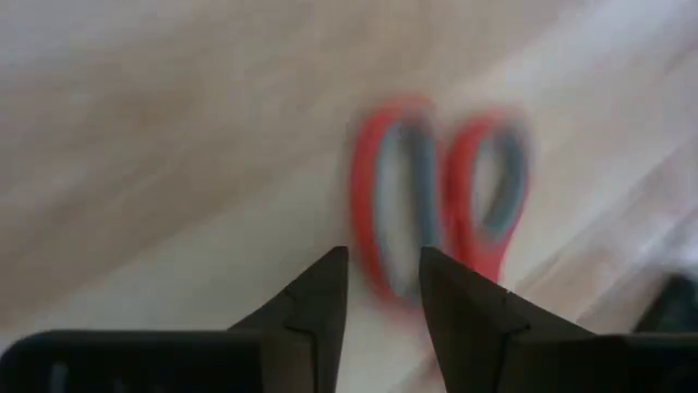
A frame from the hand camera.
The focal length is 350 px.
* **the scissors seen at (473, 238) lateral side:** Right
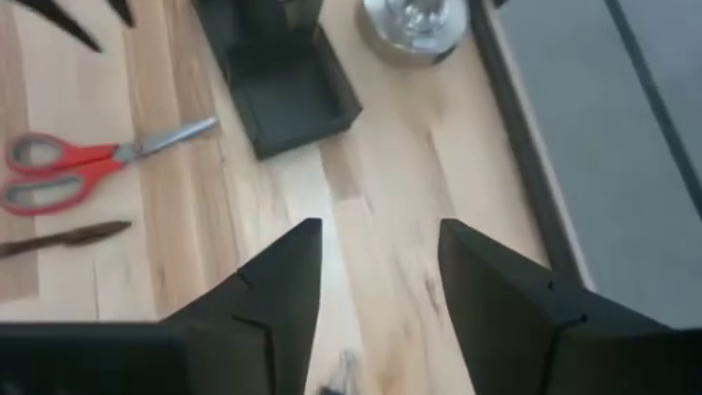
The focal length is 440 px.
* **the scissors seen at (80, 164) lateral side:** Left
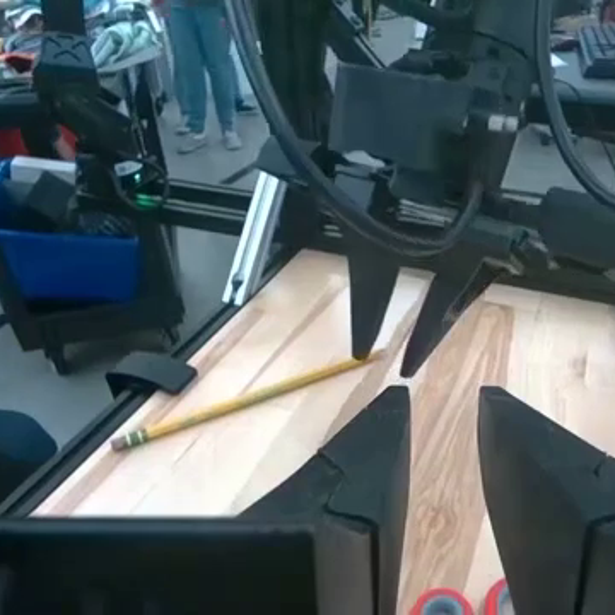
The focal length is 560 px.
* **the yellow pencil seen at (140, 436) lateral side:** Left
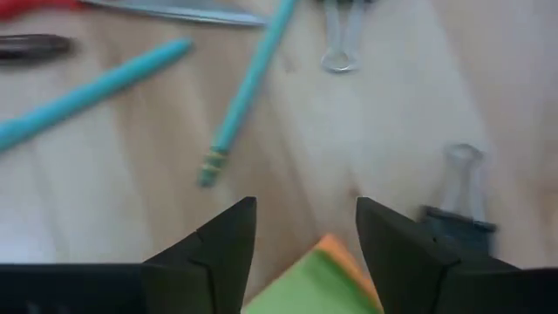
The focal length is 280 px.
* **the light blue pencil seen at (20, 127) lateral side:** Left
